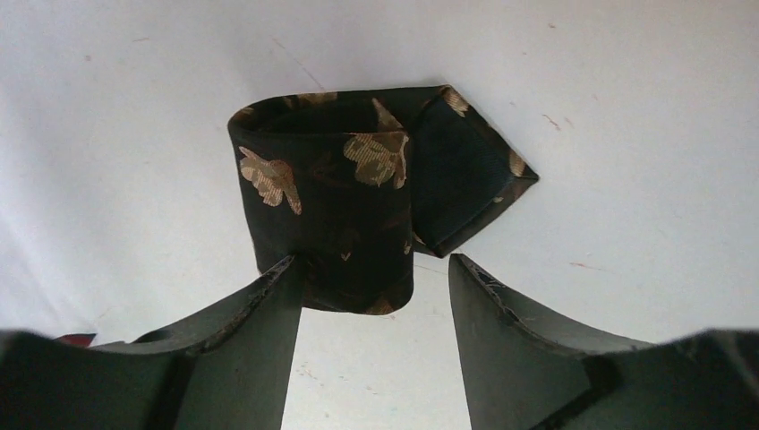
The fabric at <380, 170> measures one hundred thirteen millimetres across.
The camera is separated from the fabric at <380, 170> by one hundred twenty-nine millimetres.
